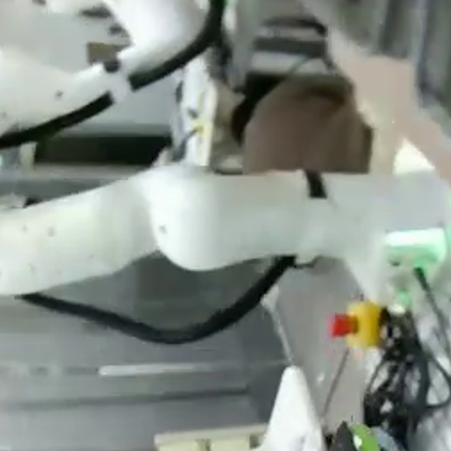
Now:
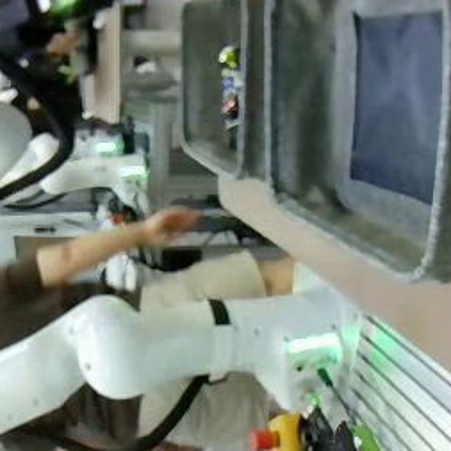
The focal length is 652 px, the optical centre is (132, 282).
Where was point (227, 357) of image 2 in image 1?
[318, 238]
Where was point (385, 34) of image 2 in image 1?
out of view
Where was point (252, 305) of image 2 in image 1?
[354, 184]
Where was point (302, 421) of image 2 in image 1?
[385, 314]
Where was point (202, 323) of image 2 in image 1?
[295, 195]
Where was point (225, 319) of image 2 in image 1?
[320, 192]
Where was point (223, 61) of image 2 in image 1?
out of view
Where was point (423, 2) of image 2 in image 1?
out of view
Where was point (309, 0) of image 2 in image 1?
out of view
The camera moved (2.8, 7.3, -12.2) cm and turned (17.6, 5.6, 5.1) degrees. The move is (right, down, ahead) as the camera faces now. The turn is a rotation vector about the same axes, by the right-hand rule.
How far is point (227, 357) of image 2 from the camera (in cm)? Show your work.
Match in image 1: (318, 238)
Lens distortion: too large to triangulate
Estimated depth ≈ 93.5 cm
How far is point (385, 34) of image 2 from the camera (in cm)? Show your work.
Match in image 1: out of view, so can't triangulate
Estimated depth ≈ 51.8 cm
